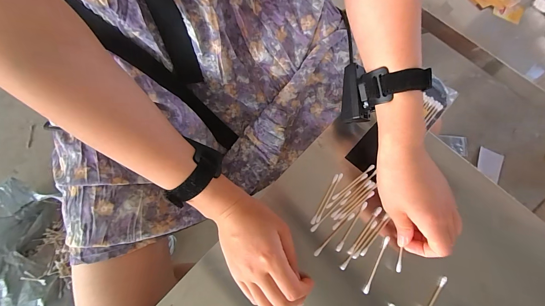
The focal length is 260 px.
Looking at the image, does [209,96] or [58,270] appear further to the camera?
[58,270]

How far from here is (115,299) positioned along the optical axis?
0.985 ft

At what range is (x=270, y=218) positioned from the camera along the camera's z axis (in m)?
0.289

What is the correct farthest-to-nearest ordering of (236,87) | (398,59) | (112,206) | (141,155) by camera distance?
(236,87)
(112,206)
(398,59)
(141,155)

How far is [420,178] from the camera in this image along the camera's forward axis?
0.267 meters

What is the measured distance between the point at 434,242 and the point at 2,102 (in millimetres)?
1345

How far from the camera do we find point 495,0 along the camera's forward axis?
1.467 ft

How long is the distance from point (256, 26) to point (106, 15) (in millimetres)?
176

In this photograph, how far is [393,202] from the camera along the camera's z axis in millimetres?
280

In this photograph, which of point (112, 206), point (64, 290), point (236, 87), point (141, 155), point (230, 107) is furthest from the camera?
point (64, 290)

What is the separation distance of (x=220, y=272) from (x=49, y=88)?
0.861 feet

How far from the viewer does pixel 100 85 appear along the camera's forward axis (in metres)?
0.204

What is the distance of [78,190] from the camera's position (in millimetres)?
303

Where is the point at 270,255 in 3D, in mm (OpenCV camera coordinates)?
(-2, 102, 260)

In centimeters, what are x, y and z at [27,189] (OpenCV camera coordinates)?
(-69.9, 10.4, 74.9)

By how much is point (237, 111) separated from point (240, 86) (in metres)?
0.056

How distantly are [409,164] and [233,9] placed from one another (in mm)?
286

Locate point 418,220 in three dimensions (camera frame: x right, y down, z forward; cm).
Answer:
(14.8, 6.9, 26.6)

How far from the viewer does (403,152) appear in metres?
0.266

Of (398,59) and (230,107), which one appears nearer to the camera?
(398,59)

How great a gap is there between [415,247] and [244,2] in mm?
370

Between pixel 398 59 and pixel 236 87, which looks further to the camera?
pixel 236 87

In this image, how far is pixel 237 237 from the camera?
0.285m
